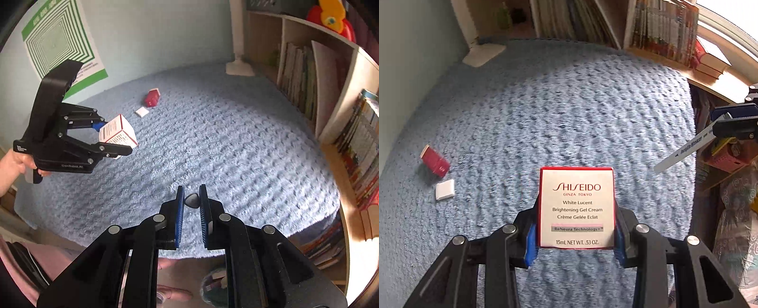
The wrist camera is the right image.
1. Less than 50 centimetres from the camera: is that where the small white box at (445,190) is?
Yep
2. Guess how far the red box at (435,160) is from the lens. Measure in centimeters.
23.5 centimetres
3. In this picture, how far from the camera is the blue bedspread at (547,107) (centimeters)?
29.6 centimetres
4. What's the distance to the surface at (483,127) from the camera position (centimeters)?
29.1 centimetres
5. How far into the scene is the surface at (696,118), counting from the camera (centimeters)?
50.2 centimetres
